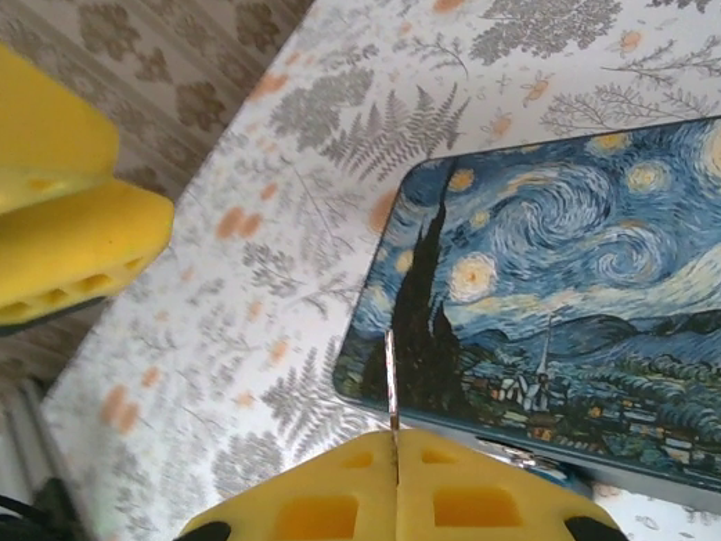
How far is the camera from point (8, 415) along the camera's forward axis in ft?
2.184

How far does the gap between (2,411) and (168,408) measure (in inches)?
14.05

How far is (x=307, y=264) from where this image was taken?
1.410 feet

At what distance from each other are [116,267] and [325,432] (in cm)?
20.8

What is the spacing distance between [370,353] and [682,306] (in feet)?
0.411

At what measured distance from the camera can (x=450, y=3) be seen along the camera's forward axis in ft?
1.599

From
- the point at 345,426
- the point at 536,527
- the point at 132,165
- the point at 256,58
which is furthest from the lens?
the point at 256,58

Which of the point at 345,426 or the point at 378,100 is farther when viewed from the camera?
the point at 378,100

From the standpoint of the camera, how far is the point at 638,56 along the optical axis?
0.318m

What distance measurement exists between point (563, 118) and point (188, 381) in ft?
1.158

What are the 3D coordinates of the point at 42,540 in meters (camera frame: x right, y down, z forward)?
(-0.238, 0.202, 0.421)

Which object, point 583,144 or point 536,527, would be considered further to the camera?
point 583,144

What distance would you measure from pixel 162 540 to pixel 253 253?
0.759 feet

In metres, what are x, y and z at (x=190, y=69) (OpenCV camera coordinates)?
(-0.226, -0.267, 0.718)

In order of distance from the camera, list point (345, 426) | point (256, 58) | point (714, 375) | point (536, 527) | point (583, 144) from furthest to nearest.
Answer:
point (256, 58) > point (345, 426) > point (583, 144) > point (714, 375) > point (536, 527)

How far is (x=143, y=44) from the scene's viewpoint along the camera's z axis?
0.678 meters

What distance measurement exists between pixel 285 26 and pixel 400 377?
2.294 ft

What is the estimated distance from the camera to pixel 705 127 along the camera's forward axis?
0.610 ft

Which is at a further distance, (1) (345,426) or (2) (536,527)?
(1) (345,426)

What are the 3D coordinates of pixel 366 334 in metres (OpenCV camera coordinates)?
(0.003, 0.029, 0.247)

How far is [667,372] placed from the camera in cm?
15.8

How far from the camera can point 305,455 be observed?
33.7cm

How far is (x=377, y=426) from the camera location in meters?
0.313
